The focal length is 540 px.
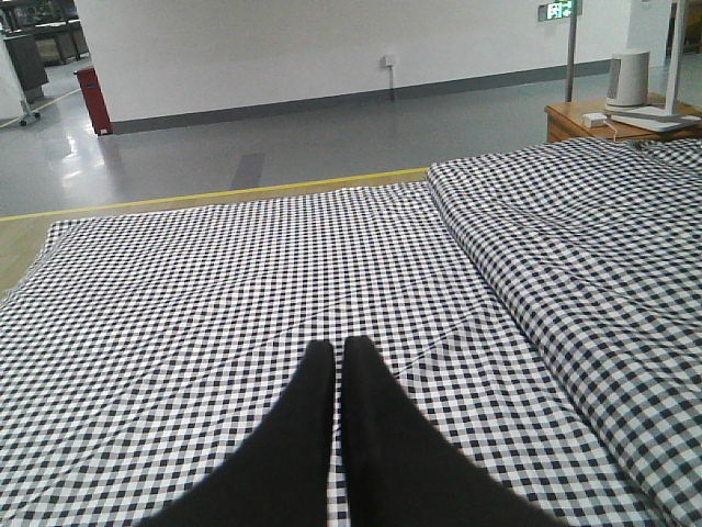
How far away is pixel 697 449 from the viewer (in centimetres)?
52.2

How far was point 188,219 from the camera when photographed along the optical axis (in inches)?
57.37

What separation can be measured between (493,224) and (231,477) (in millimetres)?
1042

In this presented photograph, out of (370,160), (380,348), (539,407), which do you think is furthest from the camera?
(370,160)

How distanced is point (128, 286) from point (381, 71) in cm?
404.8

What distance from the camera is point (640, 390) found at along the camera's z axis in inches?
23.80

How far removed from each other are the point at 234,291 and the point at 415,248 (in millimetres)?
382

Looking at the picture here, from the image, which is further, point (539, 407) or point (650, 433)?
point (539, 407)

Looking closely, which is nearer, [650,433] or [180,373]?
[650,433]

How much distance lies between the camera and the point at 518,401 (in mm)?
713

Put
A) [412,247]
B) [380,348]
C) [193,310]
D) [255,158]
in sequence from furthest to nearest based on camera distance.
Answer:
[255,158] → [412,247] → [193,310] → [380,348]

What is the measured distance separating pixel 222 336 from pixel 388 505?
2.973 feet

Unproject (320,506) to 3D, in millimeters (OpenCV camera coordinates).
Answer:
(-2, 30, 61)

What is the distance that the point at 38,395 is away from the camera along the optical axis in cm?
84.6

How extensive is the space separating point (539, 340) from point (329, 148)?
3.07 m

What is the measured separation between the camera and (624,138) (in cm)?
161.5

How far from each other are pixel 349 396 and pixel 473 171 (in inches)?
50.71

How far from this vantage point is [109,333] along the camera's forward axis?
3.222ft

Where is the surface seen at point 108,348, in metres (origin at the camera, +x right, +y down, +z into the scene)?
(-0.395, 0.185, 0.941)

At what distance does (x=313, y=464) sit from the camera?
7.2 cm

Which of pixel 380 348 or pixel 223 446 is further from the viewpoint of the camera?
pixel 380 348

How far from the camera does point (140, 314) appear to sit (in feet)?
3.38

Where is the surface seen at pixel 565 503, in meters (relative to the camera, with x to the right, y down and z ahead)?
(0.239, 0.276, 0.577)
